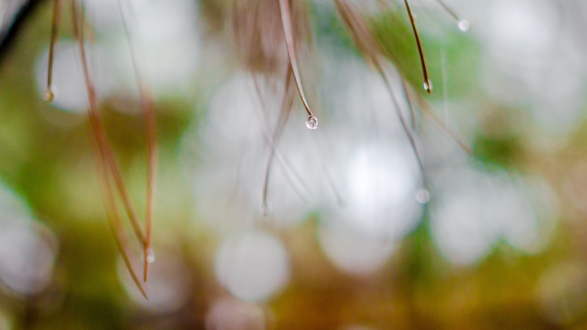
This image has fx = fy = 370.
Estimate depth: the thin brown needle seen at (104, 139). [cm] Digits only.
6.6
